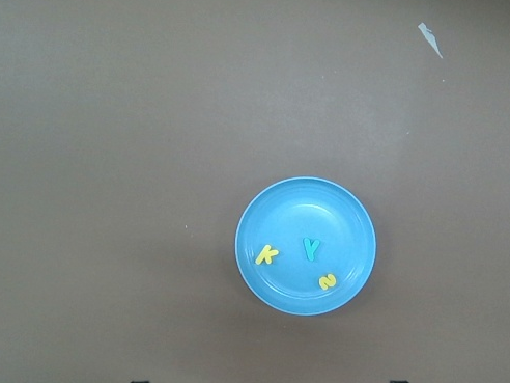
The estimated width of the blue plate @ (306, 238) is 19.8 cm.
